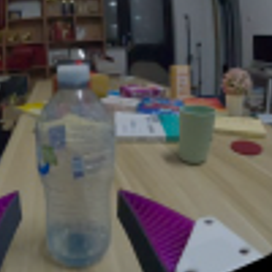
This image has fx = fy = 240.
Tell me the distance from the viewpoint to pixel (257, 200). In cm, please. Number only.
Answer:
36.2
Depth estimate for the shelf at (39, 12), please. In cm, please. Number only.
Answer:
291.9
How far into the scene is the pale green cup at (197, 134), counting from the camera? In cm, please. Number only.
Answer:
47.7
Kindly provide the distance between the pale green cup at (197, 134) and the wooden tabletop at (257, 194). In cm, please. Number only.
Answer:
17.9
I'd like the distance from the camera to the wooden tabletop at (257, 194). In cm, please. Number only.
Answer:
37.7
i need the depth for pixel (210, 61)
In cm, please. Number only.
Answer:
413.4
